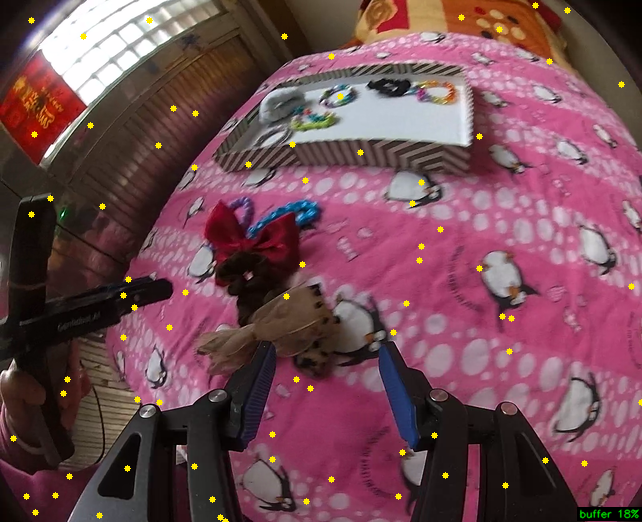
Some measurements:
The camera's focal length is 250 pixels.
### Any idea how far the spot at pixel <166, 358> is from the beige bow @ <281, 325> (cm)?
The distance separating the spot at pixel <166, 358> and the beige bow @ <281, 325> is roughly 17.8 cm.

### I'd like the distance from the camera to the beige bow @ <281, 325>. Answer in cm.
The beige bow @ <281, 325> is at a depth of 15.0 cm.

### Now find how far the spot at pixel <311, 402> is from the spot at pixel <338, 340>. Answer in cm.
The straight-line distance between the spot at pixel <338, 340> and the spot at pixel <311, 402> is 4.8 cm.

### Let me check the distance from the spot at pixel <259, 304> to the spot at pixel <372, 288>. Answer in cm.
The spot at pixel <259, 304> and the spot at pixel <372, 288> are 8.8 cm apart.

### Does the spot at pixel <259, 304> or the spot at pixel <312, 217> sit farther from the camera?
Ranking the spot at pixel <259, 304> and the spot at pixel <312, 217> by depth, the farther comes out as the spot at pixel <312, 217>.

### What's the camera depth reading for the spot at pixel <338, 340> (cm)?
The distance from the camera to the spot at pixel <338, 340> comes out to 17.2 cm.

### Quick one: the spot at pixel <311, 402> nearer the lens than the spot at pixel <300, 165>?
Yes.

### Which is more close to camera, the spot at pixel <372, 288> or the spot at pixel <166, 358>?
From the camera's viewpoint, the closer of the spot at pixel <372, 288> and the spot at pixel <166, 358> is the spot at pixel <372, 288>.

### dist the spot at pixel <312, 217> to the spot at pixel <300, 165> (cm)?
The spot at pixel <300, 165> lies at a distance from the spot at pixel <312, 217> of about 9.1 cm.

